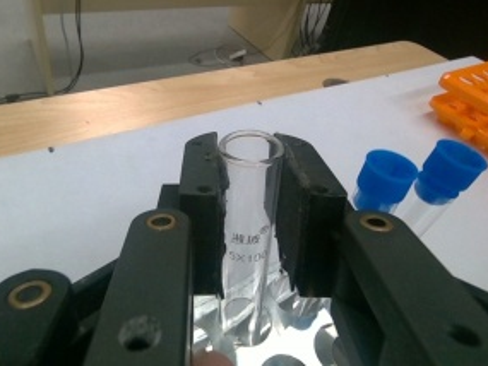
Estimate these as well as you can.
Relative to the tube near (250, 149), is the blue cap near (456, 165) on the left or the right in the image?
right
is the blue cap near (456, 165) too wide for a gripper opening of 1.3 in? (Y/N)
N
